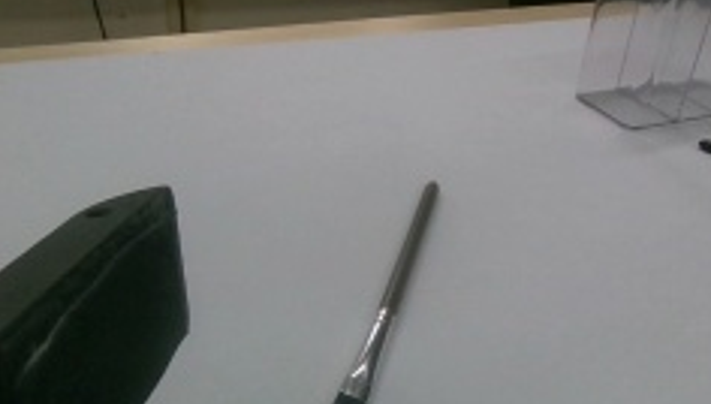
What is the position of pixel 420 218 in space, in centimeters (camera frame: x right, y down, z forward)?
(3.0, 0.7, 29.9)

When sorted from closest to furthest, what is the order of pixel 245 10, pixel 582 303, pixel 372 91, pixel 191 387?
pixel 191 387, pixel 582 303, pixel 372 91, pixel 245 10

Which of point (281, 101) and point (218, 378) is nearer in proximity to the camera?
point (218, 378)

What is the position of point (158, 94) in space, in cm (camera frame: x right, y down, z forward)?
(-11.8, -6.5, 40.4)

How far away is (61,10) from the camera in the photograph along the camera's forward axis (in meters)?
1.405

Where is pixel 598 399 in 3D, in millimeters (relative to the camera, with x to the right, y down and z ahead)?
(83, 67, 219)

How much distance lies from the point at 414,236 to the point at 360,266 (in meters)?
0.029

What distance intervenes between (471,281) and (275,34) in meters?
0.377

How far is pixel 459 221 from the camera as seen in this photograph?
0.307 m

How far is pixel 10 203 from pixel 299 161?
0.433ft

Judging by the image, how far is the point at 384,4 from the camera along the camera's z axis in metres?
1.747

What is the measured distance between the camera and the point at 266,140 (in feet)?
1.195

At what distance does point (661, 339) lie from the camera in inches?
9.63

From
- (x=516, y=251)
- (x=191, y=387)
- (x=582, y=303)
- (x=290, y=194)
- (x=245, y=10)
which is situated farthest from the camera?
(x=245, y=10)

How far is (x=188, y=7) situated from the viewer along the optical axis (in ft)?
5.040

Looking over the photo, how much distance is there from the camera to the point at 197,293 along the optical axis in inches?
10.13

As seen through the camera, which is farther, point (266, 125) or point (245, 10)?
point (245, 10)

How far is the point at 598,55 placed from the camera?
414mm

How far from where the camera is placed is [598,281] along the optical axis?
27.4cm

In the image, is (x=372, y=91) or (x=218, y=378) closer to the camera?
(x=218, y=378)

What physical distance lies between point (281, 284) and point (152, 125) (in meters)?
0.156

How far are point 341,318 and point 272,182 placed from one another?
10.2 cm

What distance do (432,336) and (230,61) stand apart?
0.284m
